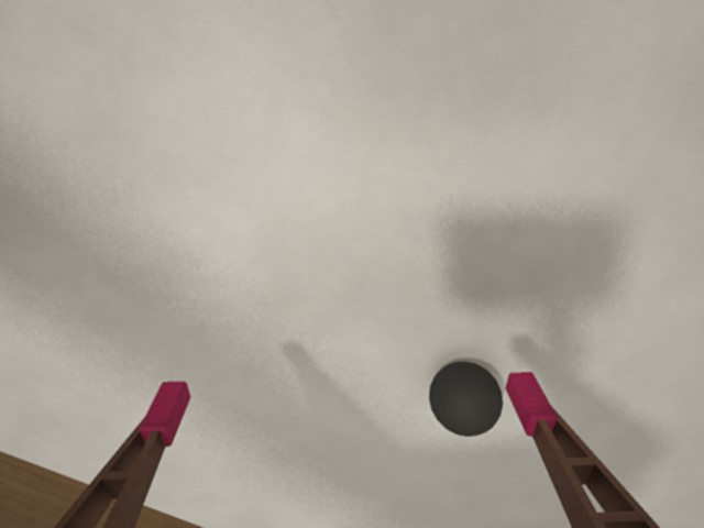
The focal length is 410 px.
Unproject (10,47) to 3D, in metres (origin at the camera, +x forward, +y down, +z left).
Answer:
(0.132, -0.070, 0.111)

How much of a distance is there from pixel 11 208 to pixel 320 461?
191 mm

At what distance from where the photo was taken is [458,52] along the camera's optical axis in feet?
0.440

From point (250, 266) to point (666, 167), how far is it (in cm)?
16.6

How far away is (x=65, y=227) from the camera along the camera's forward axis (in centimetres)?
16.2

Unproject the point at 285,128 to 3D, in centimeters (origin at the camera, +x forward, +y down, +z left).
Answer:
(14.5, -4.8, 2.4)

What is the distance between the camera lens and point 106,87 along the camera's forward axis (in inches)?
5.43

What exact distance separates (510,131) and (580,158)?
0.097 ft

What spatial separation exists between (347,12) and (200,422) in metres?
0.202

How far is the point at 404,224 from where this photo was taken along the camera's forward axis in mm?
163

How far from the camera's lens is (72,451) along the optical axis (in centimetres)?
22.6

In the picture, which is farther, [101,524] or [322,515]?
[101,524]

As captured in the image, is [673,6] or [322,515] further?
[322,515]

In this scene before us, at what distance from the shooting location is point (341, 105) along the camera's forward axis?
0.464 feet

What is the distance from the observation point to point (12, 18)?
12.8cm

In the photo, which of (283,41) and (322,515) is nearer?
(283,41)

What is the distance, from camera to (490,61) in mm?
136

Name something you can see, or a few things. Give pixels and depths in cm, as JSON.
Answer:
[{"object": "ball", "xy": [465, 398], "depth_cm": 17.2}]
